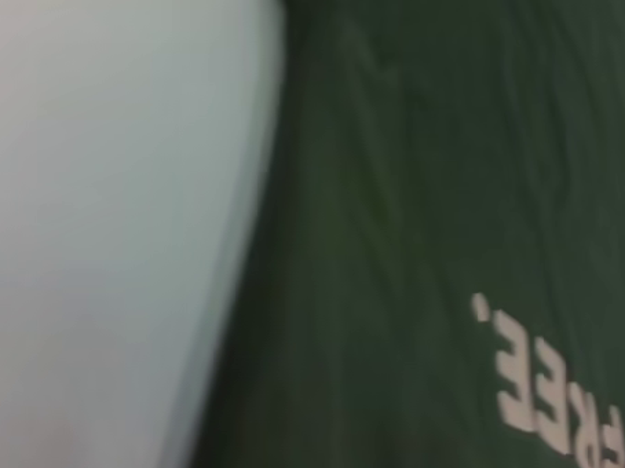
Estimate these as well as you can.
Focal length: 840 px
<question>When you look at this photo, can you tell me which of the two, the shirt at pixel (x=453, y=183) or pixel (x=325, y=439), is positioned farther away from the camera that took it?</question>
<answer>The shirt at pixel (x=453, y=183).</answer>
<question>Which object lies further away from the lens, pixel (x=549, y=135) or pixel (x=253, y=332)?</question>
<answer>Pixel (x=549, y=135).</answer>
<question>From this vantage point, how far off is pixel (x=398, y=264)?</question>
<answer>About 0.328 meters.</answer>
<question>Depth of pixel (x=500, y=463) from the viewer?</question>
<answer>About 0.356 meters.</answer>
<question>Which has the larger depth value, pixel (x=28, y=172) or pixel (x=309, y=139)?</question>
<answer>Pixel (x=309, y=139).</answer>
